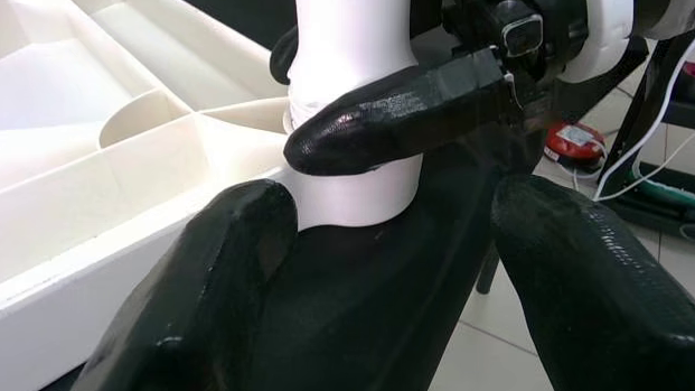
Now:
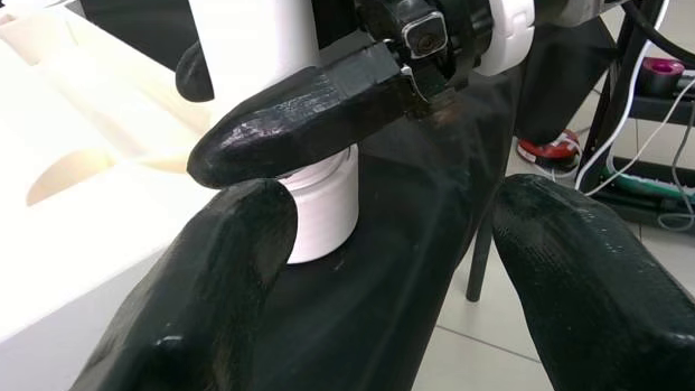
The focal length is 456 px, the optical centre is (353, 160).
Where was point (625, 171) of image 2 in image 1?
[650, 178]
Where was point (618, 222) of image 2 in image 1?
on the gripper
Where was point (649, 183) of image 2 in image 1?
[675, 191]
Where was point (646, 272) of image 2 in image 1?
on the gripper
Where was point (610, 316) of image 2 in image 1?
on the gripper
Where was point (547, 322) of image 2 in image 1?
on the gripper
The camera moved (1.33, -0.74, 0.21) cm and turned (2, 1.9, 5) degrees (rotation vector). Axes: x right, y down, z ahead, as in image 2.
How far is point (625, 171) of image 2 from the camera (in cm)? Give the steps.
Match in image 1: (650, 178)
Lens distortion: small
Without the rotation = (650, 178) rotated by (-2, -1.9, -5) degrees = (630, 169)
Disparity in x = 630 - 625 = 5 px, too small to triangulate
Depth ~ 91.7 cm
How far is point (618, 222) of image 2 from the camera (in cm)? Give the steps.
Match in image 1: it moves with the camera, so can't triangulate
Depth ~ 7.1 cm
